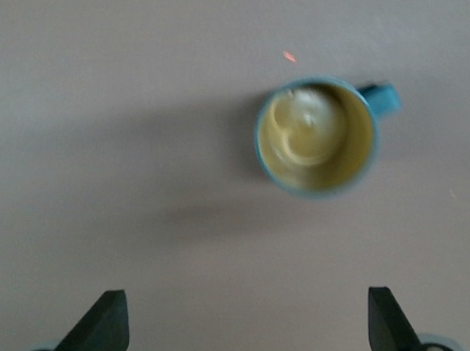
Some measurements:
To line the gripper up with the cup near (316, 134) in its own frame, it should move 1.9 in right and 1.9 in up.
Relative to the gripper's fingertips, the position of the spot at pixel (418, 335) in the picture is lower.
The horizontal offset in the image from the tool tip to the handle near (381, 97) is 4.0 in right.
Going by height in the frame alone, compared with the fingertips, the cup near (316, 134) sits higher.
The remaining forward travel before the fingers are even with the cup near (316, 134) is 8.1 in.
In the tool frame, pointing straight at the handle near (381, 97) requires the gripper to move up.
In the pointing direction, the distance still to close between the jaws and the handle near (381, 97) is 7.5 in.
